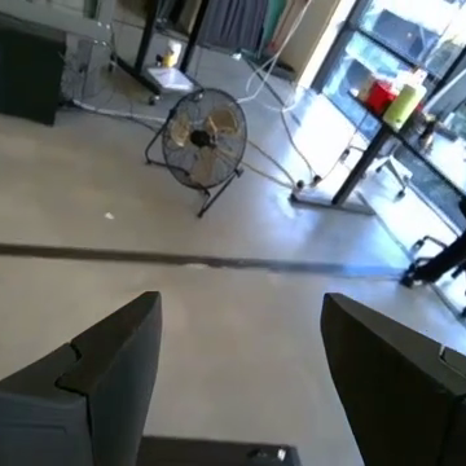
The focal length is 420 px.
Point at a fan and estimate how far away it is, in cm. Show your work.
Position in the image: (202, 133)
Opposite edges: (174, 175), (238, 107)
Apparent span = √((238 - 174)² + (175 - 107)²) = 93 px
Physical span ≈ 53.4 cm
Depth = focal length × physical span / apparent span = 420 × 53.4 / 93 = 241.2 cm
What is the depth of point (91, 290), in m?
1.669
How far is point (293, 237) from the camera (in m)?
2.516
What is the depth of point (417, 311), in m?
2.431
